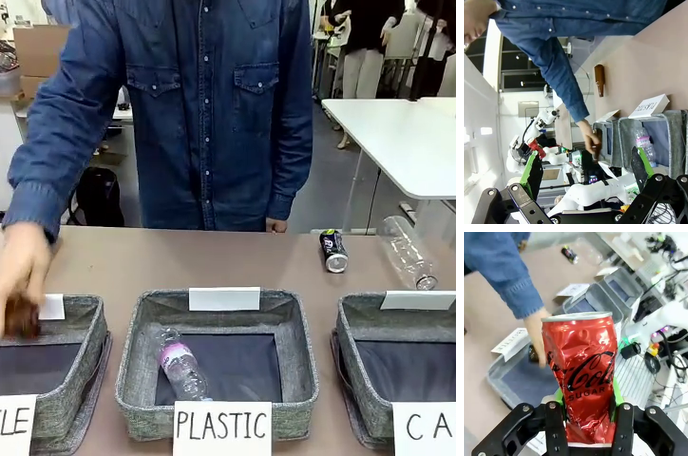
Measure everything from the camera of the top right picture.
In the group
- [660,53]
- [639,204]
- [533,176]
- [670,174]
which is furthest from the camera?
[660,53]

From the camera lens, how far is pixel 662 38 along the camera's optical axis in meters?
0.483

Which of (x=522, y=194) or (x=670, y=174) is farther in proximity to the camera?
(x=670, y=174)

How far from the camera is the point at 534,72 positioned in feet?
15.960

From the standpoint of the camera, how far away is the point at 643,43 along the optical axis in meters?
0.597

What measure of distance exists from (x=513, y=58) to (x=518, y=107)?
4.903 ft

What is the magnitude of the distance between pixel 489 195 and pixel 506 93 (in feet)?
16.726

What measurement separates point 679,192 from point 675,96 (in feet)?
1.502

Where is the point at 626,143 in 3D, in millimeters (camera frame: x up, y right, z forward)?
(-119, 191, 620)

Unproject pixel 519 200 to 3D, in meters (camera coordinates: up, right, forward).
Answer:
(-0.052, -0.034, 0.088)

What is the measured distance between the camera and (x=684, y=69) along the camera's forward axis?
41.2cm

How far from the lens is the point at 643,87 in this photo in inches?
24.48

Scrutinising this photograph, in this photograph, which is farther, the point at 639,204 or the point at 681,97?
the point at 681,97

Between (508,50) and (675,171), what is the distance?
17.469 feet

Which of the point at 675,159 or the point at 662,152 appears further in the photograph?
the point at 662,152

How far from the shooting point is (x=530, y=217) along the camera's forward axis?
75 millimetres

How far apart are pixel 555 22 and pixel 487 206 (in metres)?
0.543

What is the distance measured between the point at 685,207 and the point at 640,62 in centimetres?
64.7

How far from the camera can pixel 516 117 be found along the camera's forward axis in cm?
480.4

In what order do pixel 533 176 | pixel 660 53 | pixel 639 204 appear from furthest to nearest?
pixel 660 53 → pixel 533 176 → pixel 639 204

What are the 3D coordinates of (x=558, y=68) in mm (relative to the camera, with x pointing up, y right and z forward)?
(179, -71, 679)

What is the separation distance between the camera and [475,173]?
2.689 m

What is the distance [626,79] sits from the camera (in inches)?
29.28
